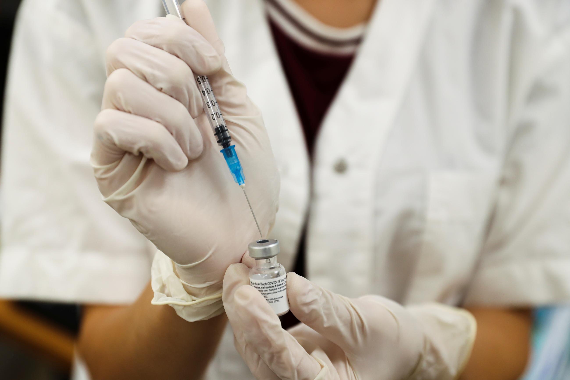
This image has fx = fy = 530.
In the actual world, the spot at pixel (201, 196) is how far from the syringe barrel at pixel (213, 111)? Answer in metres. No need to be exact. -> roughly 0.04 metres
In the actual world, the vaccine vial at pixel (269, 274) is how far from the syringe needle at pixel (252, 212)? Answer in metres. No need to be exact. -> roughly 0.03 metres
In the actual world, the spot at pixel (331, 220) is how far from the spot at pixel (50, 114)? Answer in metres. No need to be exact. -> roughly 0.20 metres
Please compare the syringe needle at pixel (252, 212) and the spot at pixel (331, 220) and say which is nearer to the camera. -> The syringe needle at pixel (252, 212) is the nearer one.
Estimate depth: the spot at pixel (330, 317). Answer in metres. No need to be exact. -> Depth: 0.23 metres.
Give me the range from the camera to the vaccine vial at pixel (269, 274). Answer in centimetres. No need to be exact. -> It's about 22 centimetres away.
